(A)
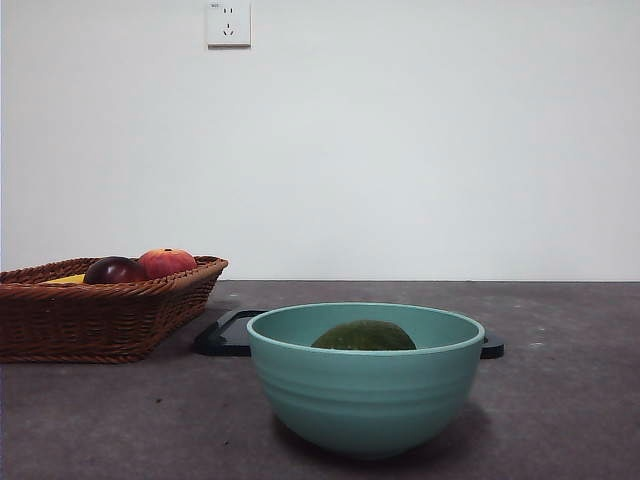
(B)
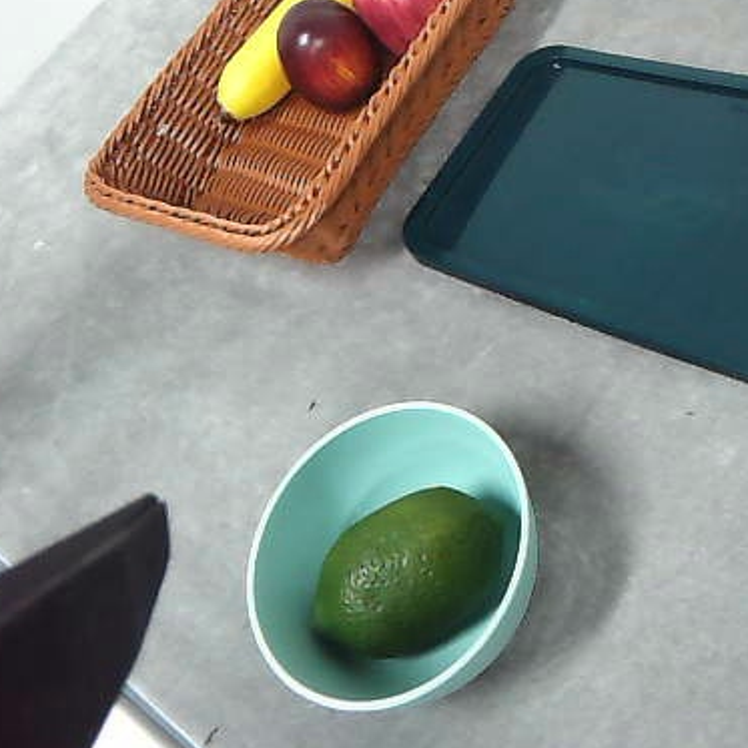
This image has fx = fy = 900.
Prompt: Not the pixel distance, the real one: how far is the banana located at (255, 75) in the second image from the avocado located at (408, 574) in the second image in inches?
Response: about 14.4 inches

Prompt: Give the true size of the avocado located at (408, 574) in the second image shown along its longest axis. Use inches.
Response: about 3.2 inches

